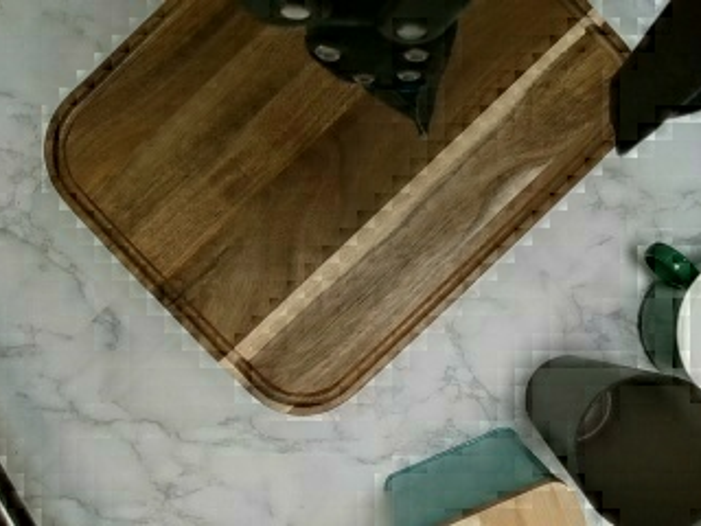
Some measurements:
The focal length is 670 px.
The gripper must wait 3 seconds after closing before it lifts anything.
1. Q: distance between the point at (493,82) and the wooden cutting board at pixel (325,207)? Answer in cm.
16 centimeters
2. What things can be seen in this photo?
There is a wooden cutting board, a dark grey rounded container, a green loop by a white rounded object, a teal and light wood item, and some black gripper parts, all over a marble-look surface.
3. Say how far the point at (44,272) is from the point at (47,360). Answer in cm.
7 centimeters
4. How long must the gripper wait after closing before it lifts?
3 seconds
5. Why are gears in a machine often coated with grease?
Grease reduces friction and wear where the gear teeth rub together.
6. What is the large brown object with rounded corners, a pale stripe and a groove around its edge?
It is a wooden cutting board.
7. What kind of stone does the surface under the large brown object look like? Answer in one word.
Marble
